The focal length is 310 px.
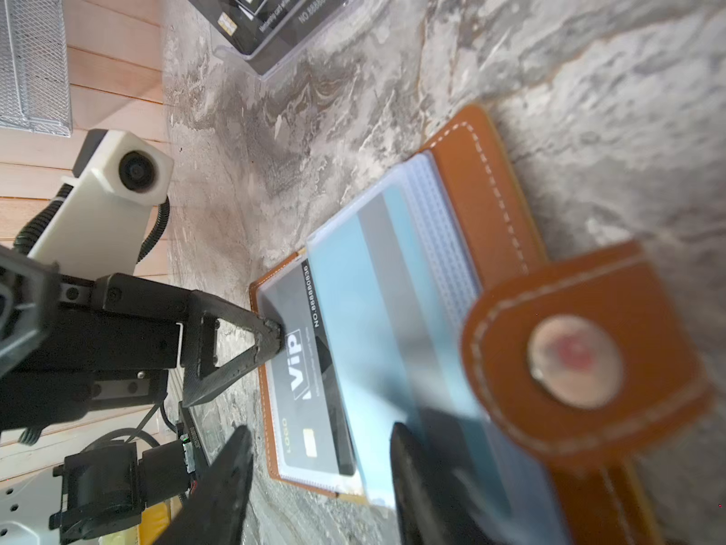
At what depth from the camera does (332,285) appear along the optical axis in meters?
0.123

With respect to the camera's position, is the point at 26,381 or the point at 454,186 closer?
the point at 454,186

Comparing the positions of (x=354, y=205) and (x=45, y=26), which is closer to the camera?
(x=354, y=205)

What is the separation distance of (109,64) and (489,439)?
0.736m

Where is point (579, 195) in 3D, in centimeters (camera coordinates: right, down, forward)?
(4.5, -1.5, 7.1)

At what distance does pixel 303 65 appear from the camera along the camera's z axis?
0.477 ft

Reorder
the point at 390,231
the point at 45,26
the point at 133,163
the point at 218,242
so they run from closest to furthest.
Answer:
1. the point at 390,231
2. the point at 133,163
3. the point at 218,242
4. the point at 45,26

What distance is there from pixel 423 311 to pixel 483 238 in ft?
0.081

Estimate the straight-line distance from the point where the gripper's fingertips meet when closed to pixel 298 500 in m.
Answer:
0.114

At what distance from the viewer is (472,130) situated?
8.1 centimetres

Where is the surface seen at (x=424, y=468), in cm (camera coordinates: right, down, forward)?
(1.4, 4.5, 7.8)

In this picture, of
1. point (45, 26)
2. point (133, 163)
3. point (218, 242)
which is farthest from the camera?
point (45, 26)

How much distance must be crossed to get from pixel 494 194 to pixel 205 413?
396mm

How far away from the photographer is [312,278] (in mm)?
136

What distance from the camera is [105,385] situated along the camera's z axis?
0.145 meters

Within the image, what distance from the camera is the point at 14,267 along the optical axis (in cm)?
7.0

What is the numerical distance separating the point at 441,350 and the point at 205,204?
0.298m

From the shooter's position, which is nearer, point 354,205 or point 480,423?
point 480,423

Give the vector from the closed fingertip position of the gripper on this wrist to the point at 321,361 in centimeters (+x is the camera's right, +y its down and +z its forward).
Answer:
(-0.4, -1.2, 3.9)

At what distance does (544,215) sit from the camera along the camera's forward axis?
7.5 cm

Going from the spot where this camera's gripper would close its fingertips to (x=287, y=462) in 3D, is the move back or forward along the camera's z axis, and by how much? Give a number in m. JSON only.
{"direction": "forward", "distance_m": 0.062}

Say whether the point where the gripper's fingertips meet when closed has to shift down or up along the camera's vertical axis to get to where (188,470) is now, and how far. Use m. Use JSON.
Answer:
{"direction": "down", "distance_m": 0.190}

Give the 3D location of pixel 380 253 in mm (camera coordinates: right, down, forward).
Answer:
(5, -6, 102)

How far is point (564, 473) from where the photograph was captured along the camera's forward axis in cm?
7.0

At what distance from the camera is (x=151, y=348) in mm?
164

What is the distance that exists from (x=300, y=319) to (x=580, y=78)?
0.122 meters

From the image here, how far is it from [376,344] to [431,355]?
2.1cm
